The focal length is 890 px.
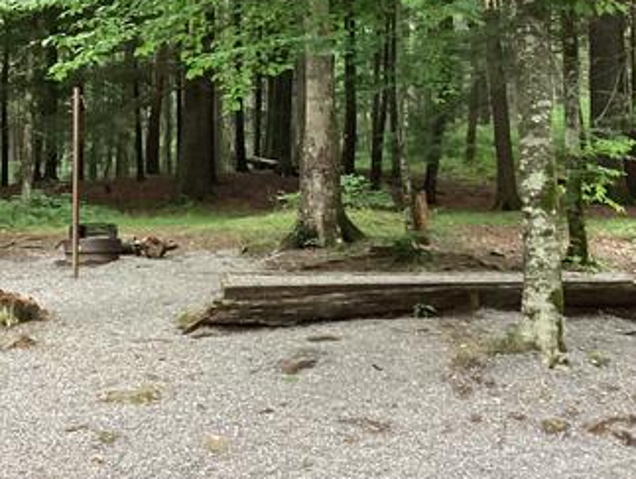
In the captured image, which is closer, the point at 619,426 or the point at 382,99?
the point at 619,426

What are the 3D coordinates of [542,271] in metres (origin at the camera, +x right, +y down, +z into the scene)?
(1.60, 0.22, 6.35)

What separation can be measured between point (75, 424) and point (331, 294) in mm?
2815

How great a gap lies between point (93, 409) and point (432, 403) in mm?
2136

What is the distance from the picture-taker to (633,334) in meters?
7.36

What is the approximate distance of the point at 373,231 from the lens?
47.3 feet

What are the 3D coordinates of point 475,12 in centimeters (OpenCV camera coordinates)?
(140, -201, 775)

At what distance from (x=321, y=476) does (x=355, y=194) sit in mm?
14099

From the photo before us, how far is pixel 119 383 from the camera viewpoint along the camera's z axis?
6178 mm

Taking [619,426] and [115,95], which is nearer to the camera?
[619,426]

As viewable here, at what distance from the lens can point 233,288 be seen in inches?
297

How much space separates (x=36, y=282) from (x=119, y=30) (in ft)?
16.0

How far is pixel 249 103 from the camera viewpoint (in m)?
36.6

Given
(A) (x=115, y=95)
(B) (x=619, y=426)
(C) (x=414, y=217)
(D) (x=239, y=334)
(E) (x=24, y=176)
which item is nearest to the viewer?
(B) (x=619, y=426)

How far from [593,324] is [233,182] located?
16537 mm

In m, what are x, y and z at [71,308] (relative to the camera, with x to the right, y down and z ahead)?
(-2.49, 0.69, 9.02)

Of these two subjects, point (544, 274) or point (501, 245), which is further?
point (501, 245)

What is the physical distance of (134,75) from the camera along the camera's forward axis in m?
22.7

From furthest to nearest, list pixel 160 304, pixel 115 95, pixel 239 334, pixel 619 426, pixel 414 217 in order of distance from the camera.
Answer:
pixel 115 95 → pixel 414 217 → pixel 160 304 → pixel 239 334 → pixel 619 426

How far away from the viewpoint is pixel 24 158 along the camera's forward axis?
19.8m

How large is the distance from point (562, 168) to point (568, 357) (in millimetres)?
4005

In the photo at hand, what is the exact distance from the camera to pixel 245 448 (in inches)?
198

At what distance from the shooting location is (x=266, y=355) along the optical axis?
6.74m
